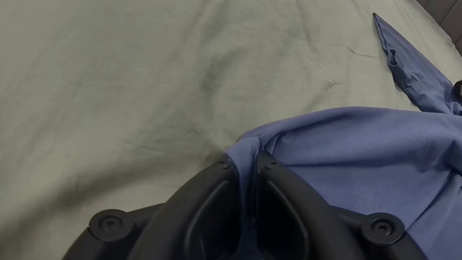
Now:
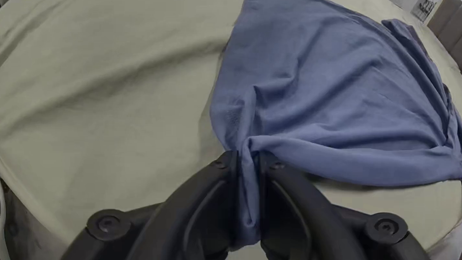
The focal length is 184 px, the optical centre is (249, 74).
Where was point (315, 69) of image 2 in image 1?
hidden
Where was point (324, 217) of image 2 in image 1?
on the gripper
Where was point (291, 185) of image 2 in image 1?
on the gripper
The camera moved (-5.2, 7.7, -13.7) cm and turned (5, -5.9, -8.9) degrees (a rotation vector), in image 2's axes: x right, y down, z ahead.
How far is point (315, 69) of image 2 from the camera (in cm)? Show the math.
Match in image 1: hidden, so can't triangulate
Depth ≈ 21.3 cm
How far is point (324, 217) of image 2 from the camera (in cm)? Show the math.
Match in image 1: it moves with the camera, so can't triangulate
Depth ≈ 5.3 cm
